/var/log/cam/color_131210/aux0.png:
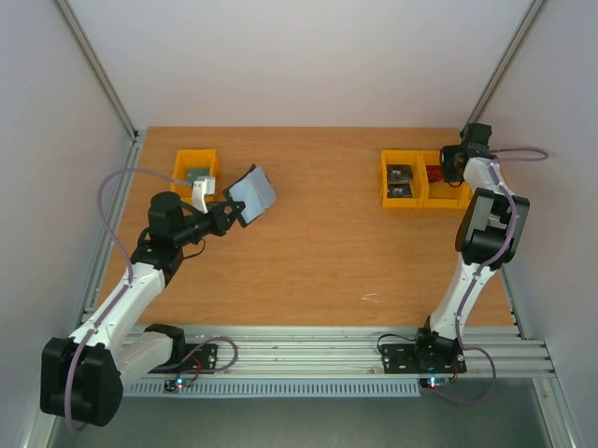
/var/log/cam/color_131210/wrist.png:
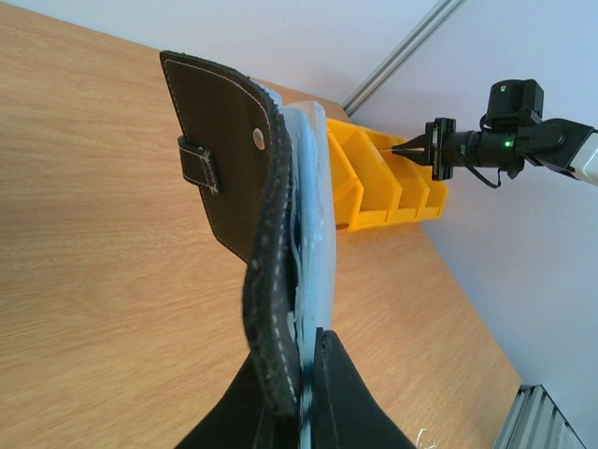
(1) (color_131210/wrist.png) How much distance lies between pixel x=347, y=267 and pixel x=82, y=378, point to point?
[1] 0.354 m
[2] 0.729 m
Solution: [1]
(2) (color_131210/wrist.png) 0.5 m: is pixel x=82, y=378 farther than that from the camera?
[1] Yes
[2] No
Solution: [2]
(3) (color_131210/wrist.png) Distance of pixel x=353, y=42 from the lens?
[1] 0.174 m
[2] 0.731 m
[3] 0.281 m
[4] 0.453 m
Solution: [2]
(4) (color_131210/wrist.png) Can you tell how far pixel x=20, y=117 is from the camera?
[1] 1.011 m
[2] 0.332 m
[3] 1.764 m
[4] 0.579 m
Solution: [2]
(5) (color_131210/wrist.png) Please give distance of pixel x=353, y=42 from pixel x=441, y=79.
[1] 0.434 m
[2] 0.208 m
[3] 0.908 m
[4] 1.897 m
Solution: [2]
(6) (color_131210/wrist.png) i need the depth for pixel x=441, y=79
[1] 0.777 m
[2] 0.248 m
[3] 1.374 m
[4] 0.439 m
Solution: [1]
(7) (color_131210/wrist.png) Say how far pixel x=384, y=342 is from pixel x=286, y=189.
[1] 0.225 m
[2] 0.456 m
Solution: [2]
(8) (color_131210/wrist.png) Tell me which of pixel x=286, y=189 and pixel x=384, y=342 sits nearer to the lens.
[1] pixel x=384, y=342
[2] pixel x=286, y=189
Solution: [2]
